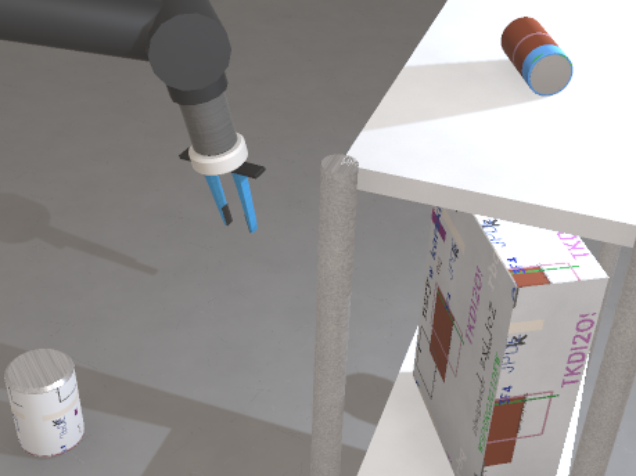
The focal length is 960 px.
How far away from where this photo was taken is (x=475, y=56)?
0.57 m

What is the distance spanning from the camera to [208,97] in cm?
111.3

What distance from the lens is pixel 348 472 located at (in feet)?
3.67

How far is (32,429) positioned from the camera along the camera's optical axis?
1.10 m

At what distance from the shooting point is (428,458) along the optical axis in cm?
71.4

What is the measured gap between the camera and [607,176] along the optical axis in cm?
45.8

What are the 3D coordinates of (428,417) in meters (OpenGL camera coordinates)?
(0.088, -0.142, -0.751)

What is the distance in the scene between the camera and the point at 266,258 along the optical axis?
57.82 inches

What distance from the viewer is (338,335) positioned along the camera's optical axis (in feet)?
1.67
